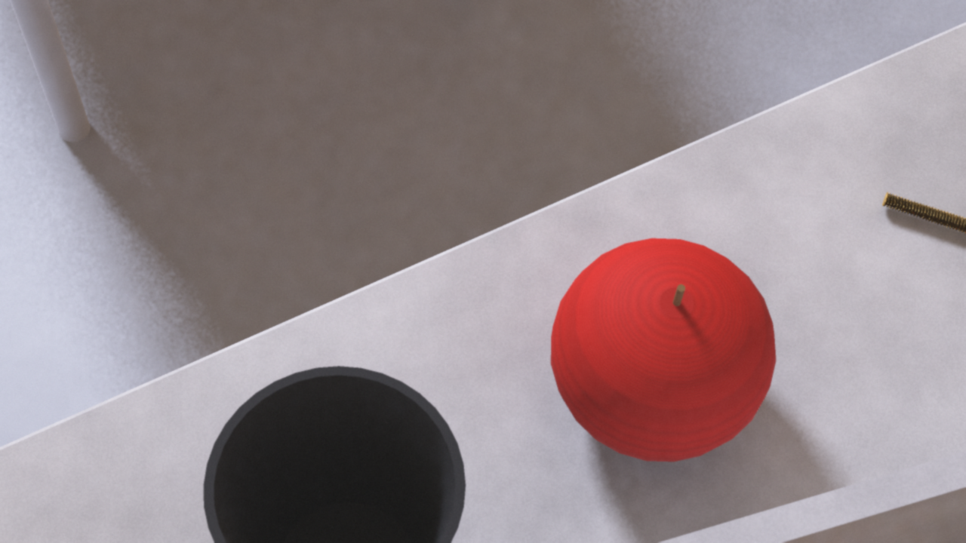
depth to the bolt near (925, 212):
60.1 cm
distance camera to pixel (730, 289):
51.7 cm
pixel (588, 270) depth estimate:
53.3 cm
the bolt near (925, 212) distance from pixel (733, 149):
7.6 cm
